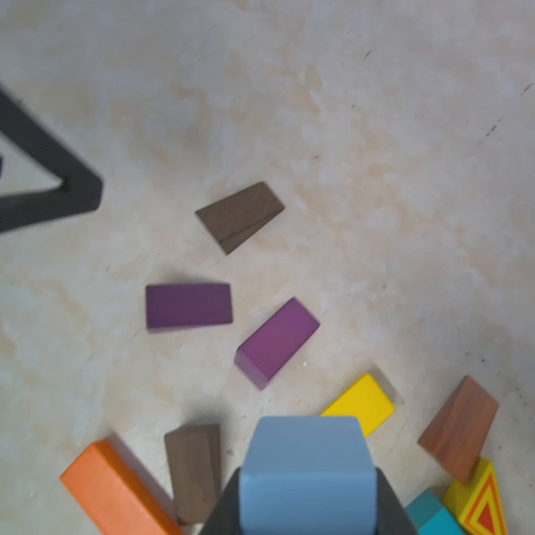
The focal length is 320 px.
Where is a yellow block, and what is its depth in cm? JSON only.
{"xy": [362, 402], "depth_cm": 21.7}
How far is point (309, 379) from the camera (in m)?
0.234
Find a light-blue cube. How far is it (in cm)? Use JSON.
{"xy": [308, 475], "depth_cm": 6.8}
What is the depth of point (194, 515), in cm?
20.9
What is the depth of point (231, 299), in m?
0.234
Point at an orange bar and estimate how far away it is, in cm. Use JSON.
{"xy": [140, 531], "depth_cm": 20.2}
